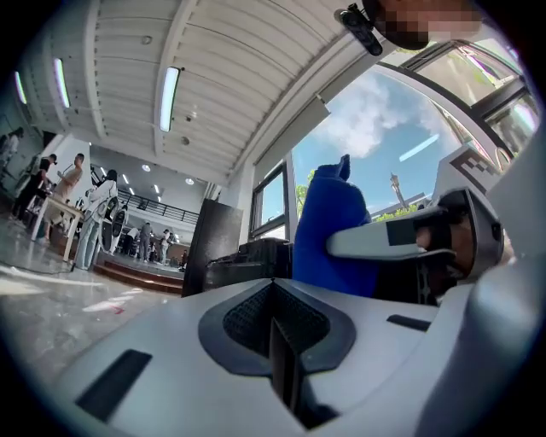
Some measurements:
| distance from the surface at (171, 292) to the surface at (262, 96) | 3.38 m |
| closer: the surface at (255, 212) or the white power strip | white power strip not found |
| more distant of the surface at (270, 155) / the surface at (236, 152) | the surface at (236, 152) |
